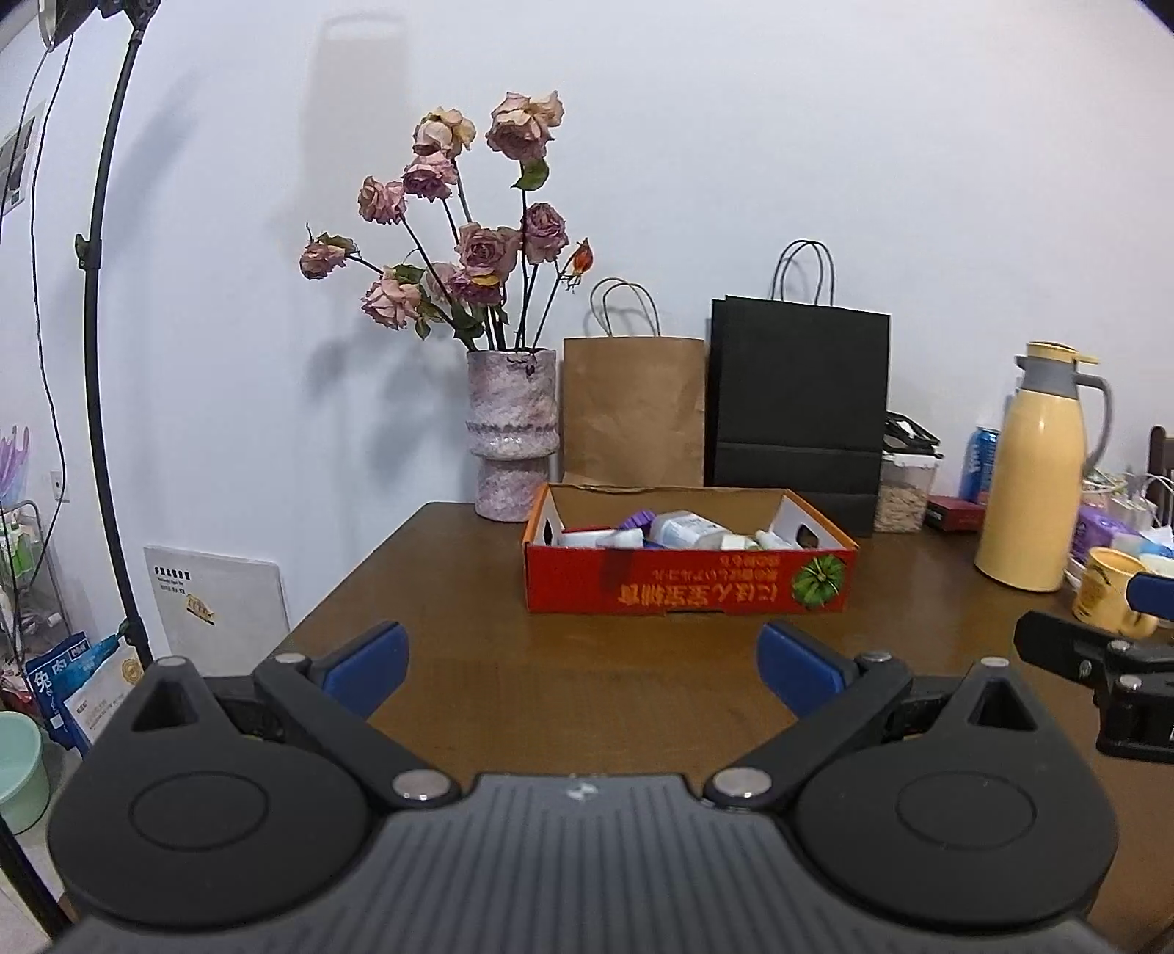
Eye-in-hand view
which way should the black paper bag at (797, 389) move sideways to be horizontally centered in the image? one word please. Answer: Left
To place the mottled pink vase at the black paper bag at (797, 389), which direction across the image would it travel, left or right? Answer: Right
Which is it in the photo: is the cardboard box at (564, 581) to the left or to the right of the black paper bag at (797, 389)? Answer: Left
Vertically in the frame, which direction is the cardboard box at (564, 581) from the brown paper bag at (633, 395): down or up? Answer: Down
